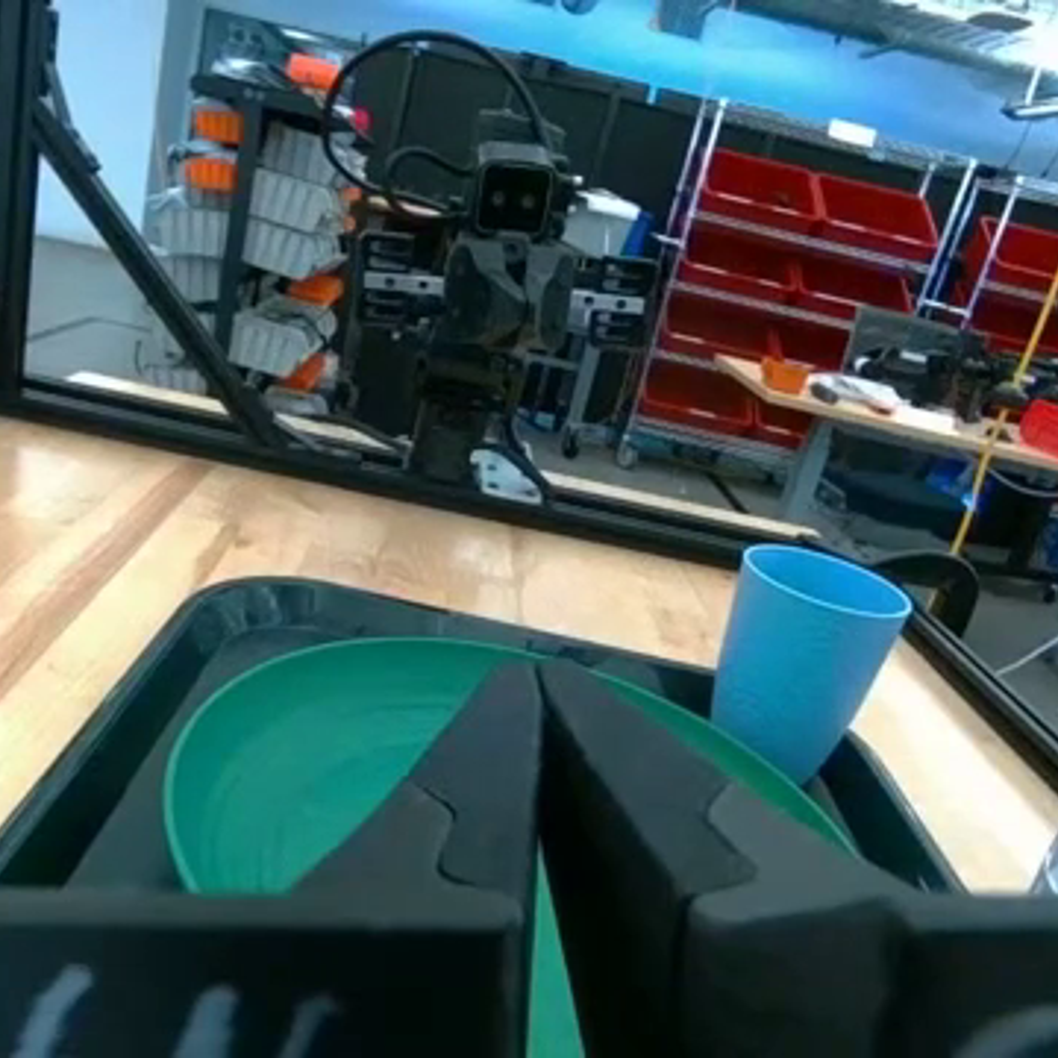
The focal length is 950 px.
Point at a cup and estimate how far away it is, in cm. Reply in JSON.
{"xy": [815, 627], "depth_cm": 41.1}
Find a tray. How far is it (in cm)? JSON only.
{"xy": [83, 836], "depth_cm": 31.9}
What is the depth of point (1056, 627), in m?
3.355
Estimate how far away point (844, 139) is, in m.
3.852
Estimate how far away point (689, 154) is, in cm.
375.8
